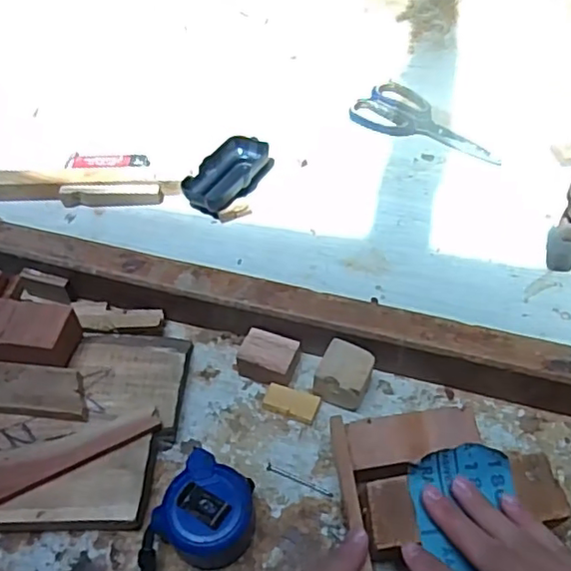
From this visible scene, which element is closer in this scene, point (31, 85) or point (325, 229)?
point (325, 229)

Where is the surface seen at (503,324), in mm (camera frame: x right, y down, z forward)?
(191, 35, 534)

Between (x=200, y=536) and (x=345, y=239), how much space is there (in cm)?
31.9

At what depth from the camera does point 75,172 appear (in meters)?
0.635

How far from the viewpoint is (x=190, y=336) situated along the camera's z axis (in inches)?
20.87

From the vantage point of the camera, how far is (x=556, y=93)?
0.767m

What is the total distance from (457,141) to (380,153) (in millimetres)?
90

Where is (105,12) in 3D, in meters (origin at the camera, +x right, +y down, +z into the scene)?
(-0.265, -0.401, 0.895)

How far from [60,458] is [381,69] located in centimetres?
60.8

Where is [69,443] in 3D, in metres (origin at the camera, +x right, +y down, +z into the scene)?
(-0.156, 0.114, 0.441)

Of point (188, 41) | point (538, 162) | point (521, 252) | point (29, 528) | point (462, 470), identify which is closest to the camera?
point (462, 470)

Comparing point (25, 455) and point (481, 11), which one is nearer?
point (25, 455)

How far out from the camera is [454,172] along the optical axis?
665 millimetres

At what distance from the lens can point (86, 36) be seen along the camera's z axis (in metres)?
0.847

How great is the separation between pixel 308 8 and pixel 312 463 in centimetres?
69.3

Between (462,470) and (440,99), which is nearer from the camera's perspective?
(462,470)

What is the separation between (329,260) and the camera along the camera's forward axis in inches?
22.99

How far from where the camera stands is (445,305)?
54.7cm

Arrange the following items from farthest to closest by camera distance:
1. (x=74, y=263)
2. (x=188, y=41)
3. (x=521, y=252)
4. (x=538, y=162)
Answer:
1. (x=188, y=41)
2. (x=538, y=162)
3. (x=521, y=252)
4. (x=74, y=263)

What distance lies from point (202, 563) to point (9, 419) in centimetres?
18.2

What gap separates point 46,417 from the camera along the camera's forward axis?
0.456 metres

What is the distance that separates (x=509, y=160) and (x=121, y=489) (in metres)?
0.528

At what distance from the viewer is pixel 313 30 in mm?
851
